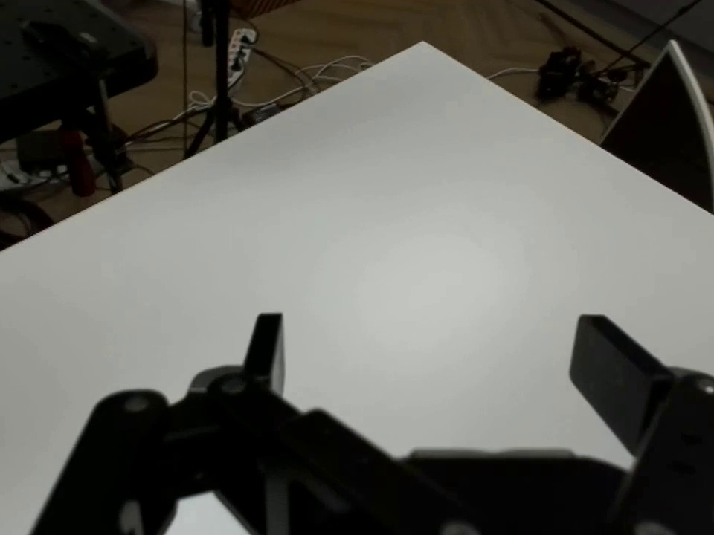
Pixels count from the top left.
Between the tripod @ [219, 81] and pixel [511, 50], the one that lies farther from the camera is pixel [511, 50].
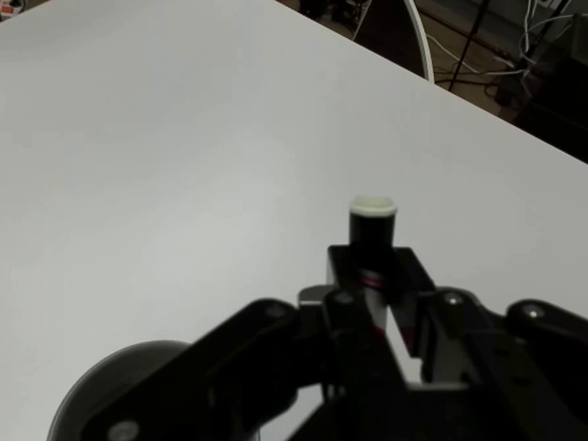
Between the black box @ [579, 70] and the mug @ [77, 405], the one that lies farther from the camera is the black box.
